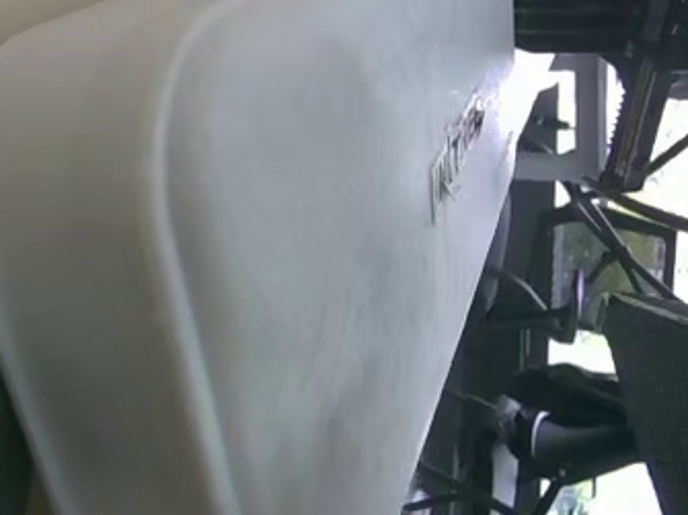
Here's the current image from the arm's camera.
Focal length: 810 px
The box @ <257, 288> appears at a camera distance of 73mm.
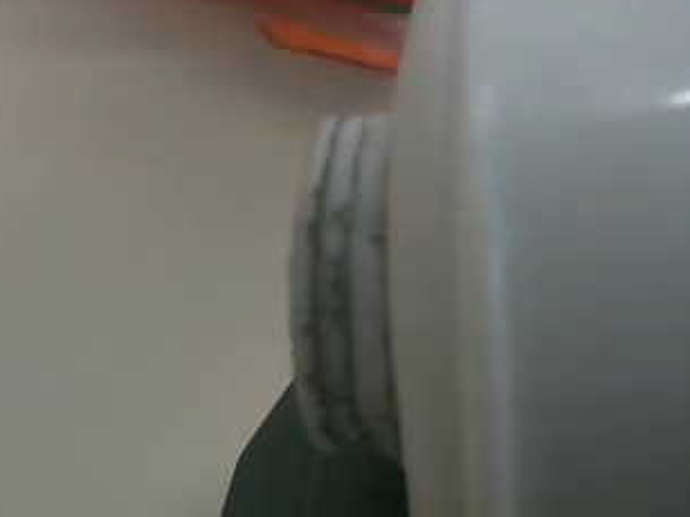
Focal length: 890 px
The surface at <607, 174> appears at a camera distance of 50mm.
